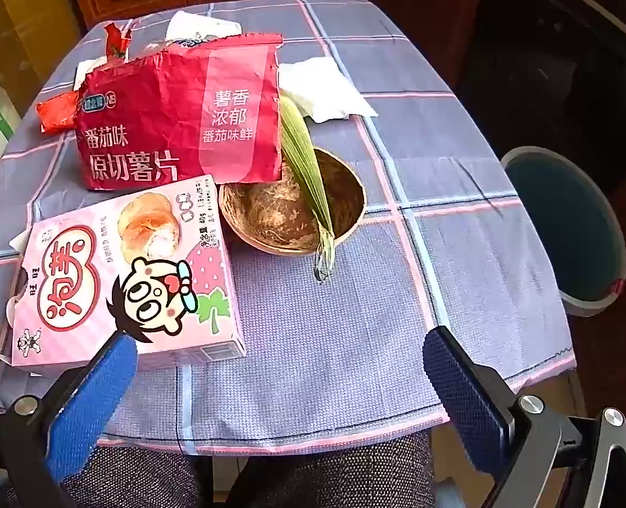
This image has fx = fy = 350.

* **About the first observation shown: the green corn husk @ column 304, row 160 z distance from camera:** 23.2 centimetres.
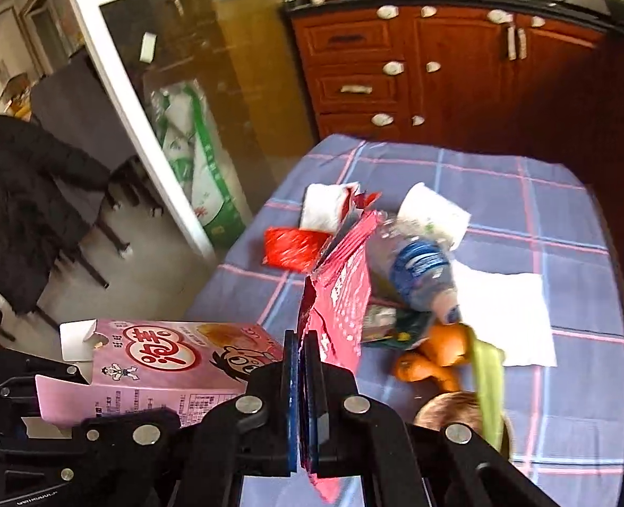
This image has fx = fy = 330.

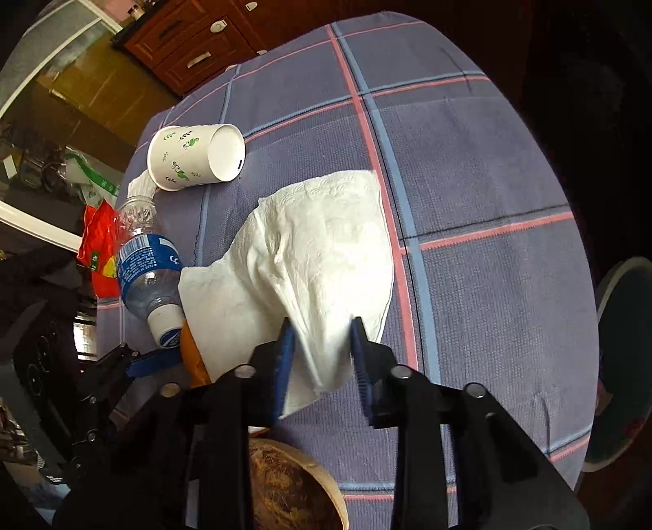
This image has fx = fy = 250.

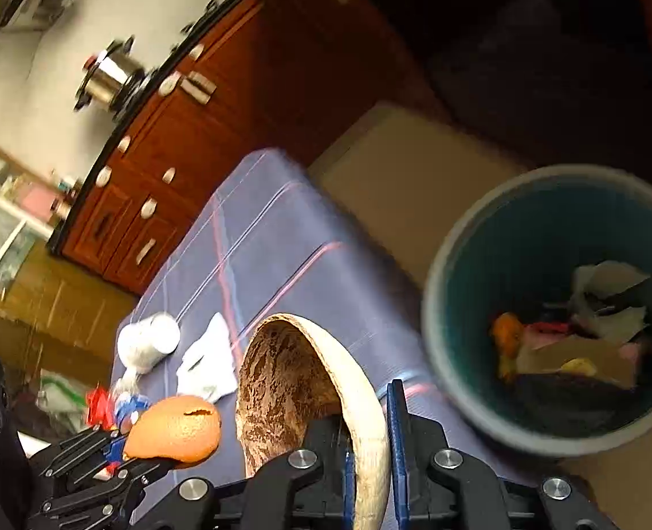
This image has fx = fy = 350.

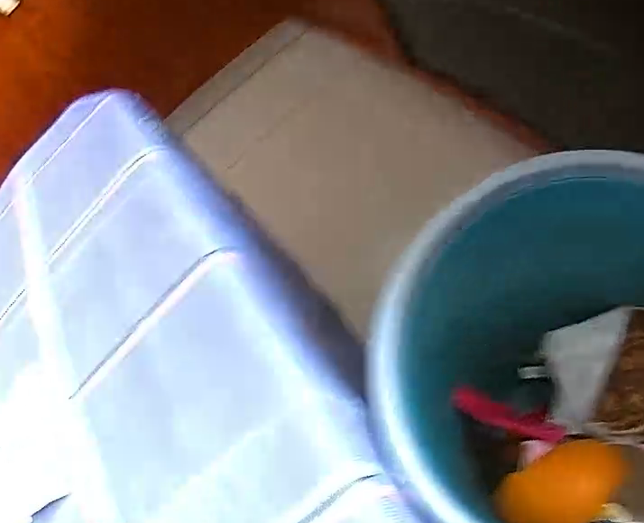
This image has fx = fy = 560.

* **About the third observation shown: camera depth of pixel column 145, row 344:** 21.4 centimetres.
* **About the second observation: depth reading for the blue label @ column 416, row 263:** 32.0 centimetres.
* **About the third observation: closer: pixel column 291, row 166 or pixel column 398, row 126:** Pixel column 398, row 126.
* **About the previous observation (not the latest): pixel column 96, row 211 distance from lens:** 114.3 centimetres.
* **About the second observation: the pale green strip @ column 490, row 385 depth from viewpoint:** 24.1 centimetres.
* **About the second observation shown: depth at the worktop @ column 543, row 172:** 49.7 centimetres.
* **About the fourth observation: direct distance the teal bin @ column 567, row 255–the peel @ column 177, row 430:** 37.7 centimetres.
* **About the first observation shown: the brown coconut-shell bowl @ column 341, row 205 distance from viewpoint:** 25.8 centimetres.
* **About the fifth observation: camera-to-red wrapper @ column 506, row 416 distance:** 34.9 centimetres.
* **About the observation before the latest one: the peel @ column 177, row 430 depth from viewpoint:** 16.3 centimetres.
